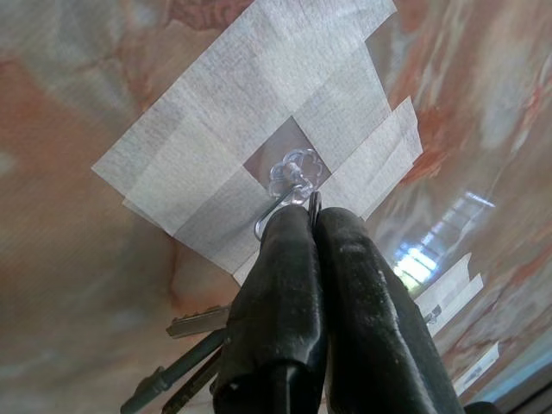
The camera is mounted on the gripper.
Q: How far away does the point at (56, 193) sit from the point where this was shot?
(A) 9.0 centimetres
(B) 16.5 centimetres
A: (A) 9.0 centimetres
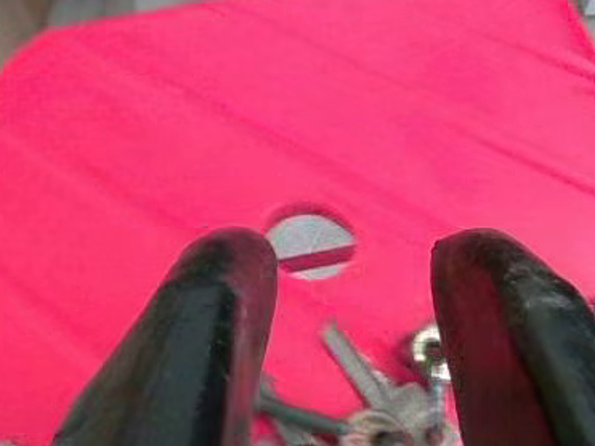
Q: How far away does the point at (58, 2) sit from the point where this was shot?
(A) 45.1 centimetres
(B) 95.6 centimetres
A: (B) 95.6 centimetres
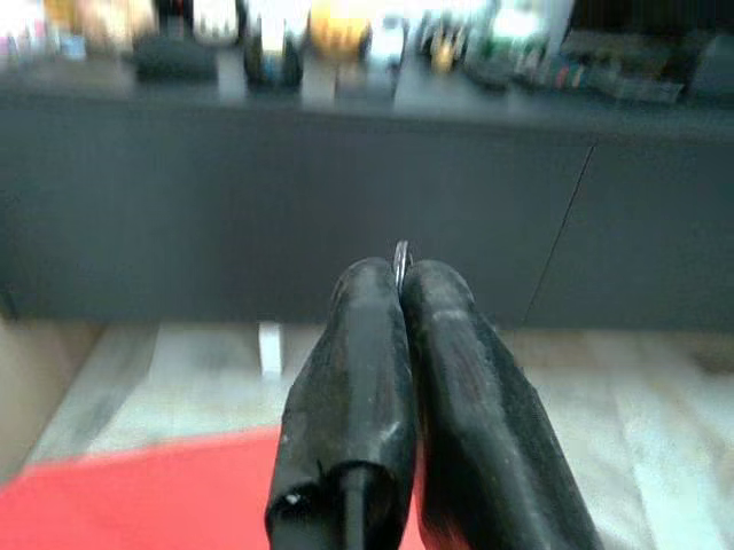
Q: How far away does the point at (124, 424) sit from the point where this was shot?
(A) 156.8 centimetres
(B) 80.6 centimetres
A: (B) 80.6 centimetres
